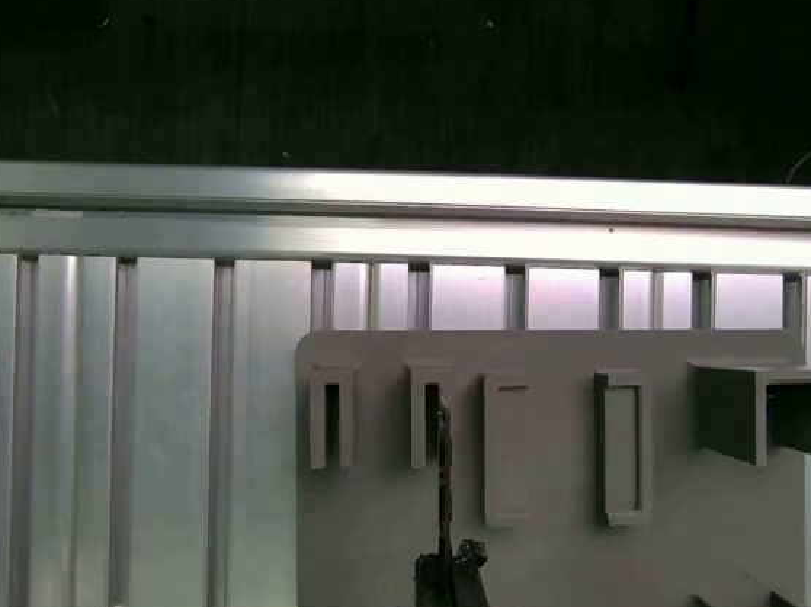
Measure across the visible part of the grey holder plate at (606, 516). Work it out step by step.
Actual size: about 20.6 cm
Opposite edges: (298, 501), (803, 501)
Size in the image = 803 - 298 = 505 px
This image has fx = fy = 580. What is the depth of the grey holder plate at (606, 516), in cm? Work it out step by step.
Depth = focal length * actual size / size in the image = 580 * 20.6 / 505 = 23.7 cm
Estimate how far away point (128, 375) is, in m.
0.231
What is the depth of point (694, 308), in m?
0.242
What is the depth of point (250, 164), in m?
1.025
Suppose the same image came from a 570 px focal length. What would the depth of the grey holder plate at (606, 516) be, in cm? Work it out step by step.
Depth = focal length * actual size / size in the image = 570 * 20.6 / 505 = 23.3 cm
